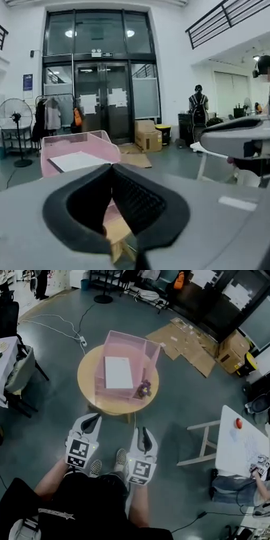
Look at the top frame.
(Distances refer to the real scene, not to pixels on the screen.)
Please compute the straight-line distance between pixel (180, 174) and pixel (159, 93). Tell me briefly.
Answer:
Straight-line distance, pixel (180, 174) to pixel (159, 93): 2.52m.
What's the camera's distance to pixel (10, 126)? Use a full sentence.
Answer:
The camera is separated from pixel (10, 126) by 1.92m.
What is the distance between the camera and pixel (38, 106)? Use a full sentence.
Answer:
From where the picture was taken, pixel (38, 106) is about 2.18m away.
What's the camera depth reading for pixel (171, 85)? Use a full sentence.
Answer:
Pixel (171, 85) sits 3.39m from the camera.
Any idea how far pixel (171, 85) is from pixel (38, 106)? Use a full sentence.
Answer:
The real-world distance between pixel (171, 85) and pixel (38, 106) is approximately 3.65m.
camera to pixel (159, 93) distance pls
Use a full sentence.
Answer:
From the lens, pixel (159, 93) is about 3.64m away.
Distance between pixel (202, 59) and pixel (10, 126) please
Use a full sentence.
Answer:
The vector from pixel (202, 59) to pixel (10, 126) has a length of 5.59m.
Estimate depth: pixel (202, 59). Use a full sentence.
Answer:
Pixel (202, 59) appears at a camera distance of 3.11m.
